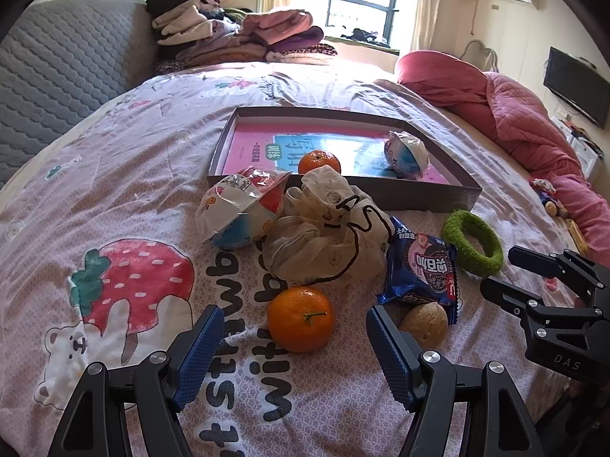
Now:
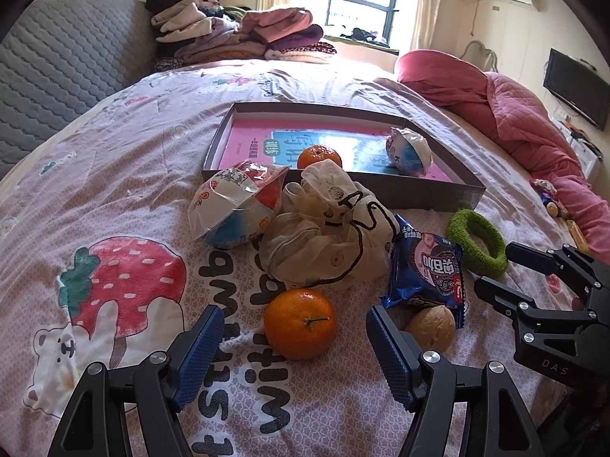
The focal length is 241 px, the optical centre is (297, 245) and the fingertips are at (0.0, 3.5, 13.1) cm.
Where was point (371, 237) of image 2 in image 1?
[367, 238]
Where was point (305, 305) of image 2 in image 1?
[304, 302]
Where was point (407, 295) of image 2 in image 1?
[401, 293]
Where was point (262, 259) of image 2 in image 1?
[265, 259]
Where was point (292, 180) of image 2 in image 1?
[293, 185]
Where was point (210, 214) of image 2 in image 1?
[217, 218]
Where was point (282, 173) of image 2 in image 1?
[284, 178]
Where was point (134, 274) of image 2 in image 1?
[144, 274]
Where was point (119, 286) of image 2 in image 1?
[129, 286]
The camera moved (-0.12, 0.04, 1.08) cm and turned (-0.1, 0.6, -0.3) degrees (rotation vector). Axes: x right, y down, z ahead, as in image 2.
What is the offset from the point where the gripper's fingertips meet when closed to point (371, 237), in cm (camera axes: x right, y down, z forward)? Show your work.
Match in image 1: (367, 238)
Lens distortion: small
With the camera's turn undone = (367, 238) rotated by (0.1, -0.6, 0.3) degrees = (364, 238)
Shift in x = 364 - 371 = -7 px, too small to triangulate
Depth ≈ 13.6 cm
Right of the camera = (x - centre x) * depth / focal length = (371 - 297) * 13.6 / 241 = 4.2 cm
Down from the camera = (y - centre y) * depth / focal length = (237 - 245) * 13.6 / 241 = -0.5 cm
From the fingertips = (right, down, depth) - fingertips = (4.2, -0.5, 13.6) - (0.0, 3.5, 13.1) = (4.2, -4.0, 0.5) cm
Between the fingers? no
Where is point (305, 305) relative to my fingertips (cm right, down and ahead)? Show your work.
Match in image 1: (304, 302)
Lens distortion: small
With the camera's turn undone = (304, 302) rotated by (0.1, -0.6, 0.3) degrees = (301, 302)
Shift in x = 301 - 305 = -4 px, too small to triangulate
Depth ≈ 11.6 cm
Right of the camera = (x - centre x) * depth / focal length = (305 - 297) * 11.6 / 241 = 0.4 cm
Down from the camera = (y - centre y) * depth / focal length = (305 - 245) * 11.6 / 241 = 2.9 cm
From the fingertips = (right, down, depth) - fingertips = (0.4, 2.9, 11.6) - (0.0, 3.5, 13.1) = (0.4, -0.6, -1.5) cm
Between the fingers? yes
